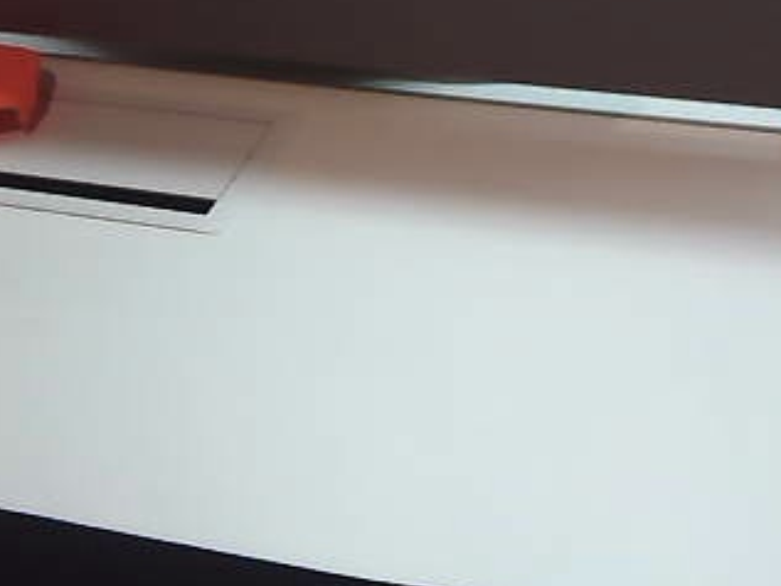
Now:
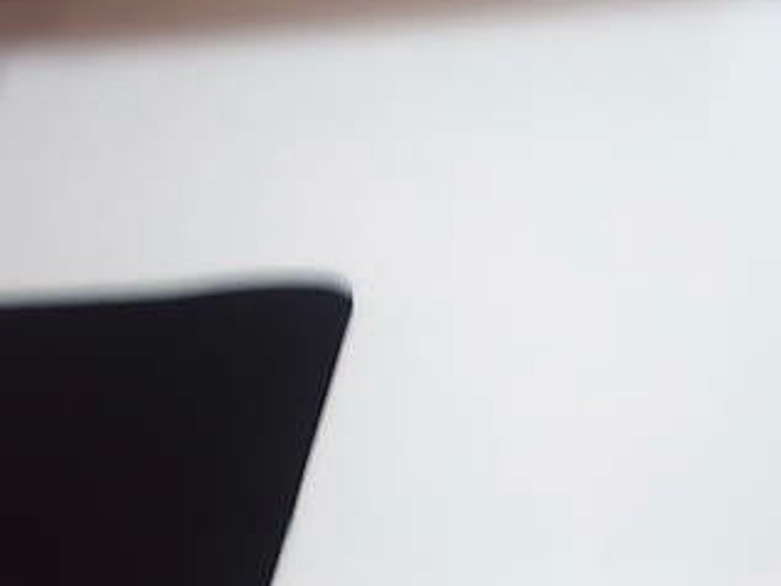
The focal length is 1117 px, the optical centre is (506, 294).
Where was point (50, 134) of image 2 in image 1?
[263, 308]
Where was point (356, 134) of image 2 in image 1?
[573, 386]
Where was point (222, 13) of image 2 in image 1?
[444, 164]
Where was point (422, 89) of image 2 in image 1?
[647, 335]
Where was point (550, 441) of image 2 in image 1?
out of view
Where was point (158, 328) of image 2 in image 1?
out of view
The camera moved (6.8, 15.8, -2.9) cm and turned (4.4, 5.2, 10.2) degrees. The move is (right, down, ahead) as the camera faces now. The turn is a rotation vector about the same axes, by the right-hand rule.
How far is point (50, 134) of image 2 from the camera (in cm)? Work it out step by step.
Match in image 1: (263, 308)
Lens distortion: small
Corrected for the turn = (263, 308) rotated by (-4.4, -5.2, -10.2) degrees = (168, 448)
Disparity in y = 448 - 134 = 314 px
Pixels from centre = 448 - 294 = 154 px
Depth = (focal length × move down - pixels from centre × move ahead) / disparity = (1117 × 15.8 - 154 × (-2.9)) / 314 = (17648.6 - (-446.6)) / 314 = 18095.2 / 314 = 57.6 cm
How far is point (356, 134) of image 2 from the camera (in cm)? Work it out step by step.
Match in image 1: (573, 386)
Lens distortion: small
Corrected for the turn = (573, 386) rotated by (-4.4, -5.2, -10.2) degrees = (495, 468)
Disparity in y = 468 - 134 = 334 px
Pixels from centre = 468 - 294 = 174 px
Depth = (focal length × move down - pixels from centre × move ahead) / disparity = (1117 × 15.8 - 174 × (-2.9)) / 334 = (17648.6 - (-504.6)) / 334 = 18153.2 / 334 = 54.4 cm
